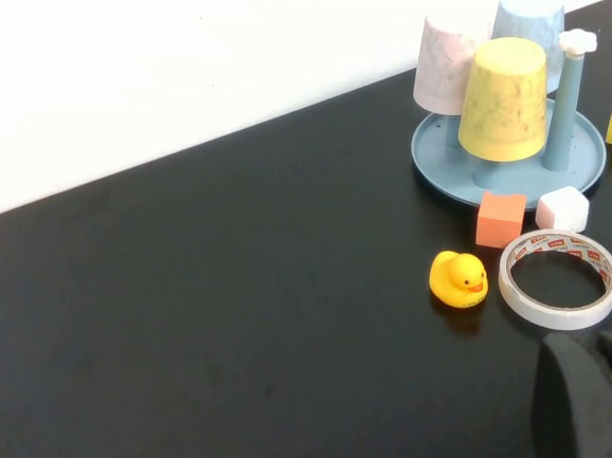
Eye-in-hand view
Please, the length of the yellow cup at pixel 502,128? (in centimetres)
11.2 cm.

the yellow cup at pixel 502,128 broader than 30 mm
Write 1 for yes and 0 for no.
1

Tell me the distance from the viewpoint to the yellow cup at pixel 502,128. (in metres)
0.594 m.

